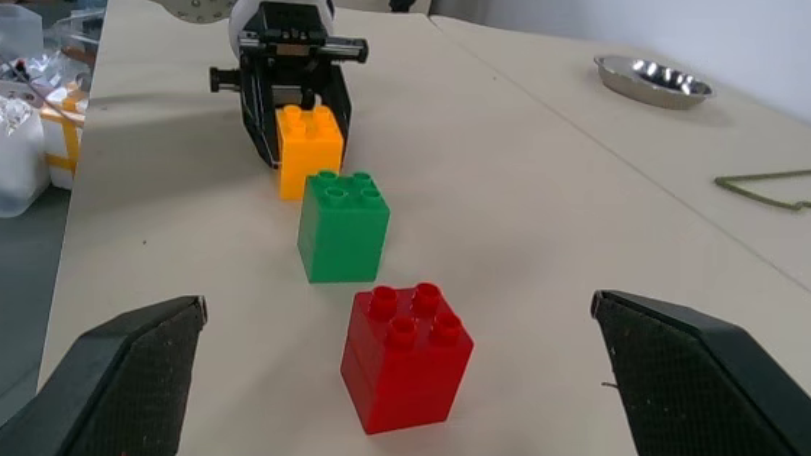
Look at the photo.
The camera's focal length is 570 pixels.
Input: I'd like to know the width of the green cube seen at <345, 209>. Give it in inches.
Output: Maybe 1.6 inches.
Input: What's the length of the vector from the green cube seen at <345, 209> to the red cube seen at <409, 346>, in inches?
Output: It comes to 3.3 inches.
Input: Given the red cube seen at <409, 346> and the green cube seen at <345, 209>, return the one farther from the camera.
Output: It's the green cube.
